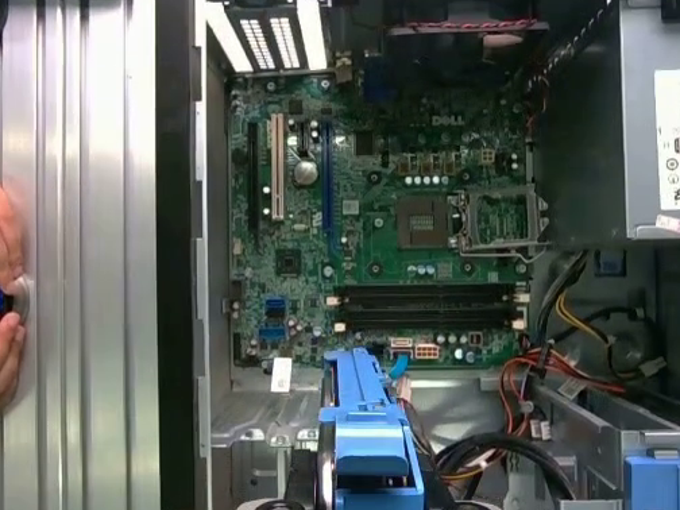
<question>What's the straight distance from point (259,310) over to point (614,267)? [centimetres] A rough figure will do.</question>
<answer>30</answer>
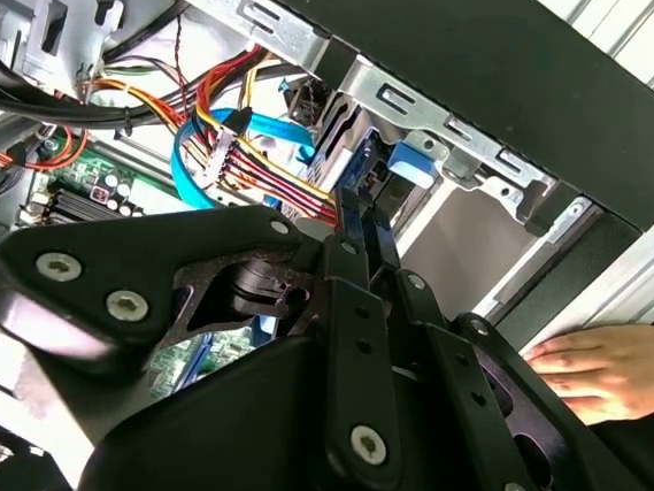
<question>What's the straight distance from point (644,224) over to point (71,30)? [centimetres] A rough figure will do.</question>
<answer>27</answer>
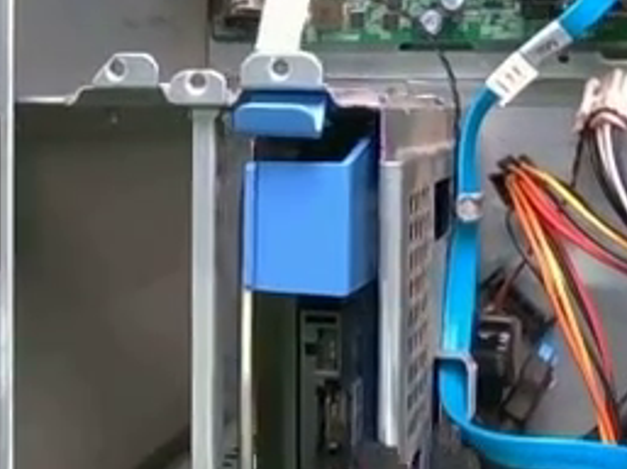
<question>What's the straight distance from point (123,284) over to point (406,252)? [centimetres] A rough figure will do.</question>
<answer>12</answer>
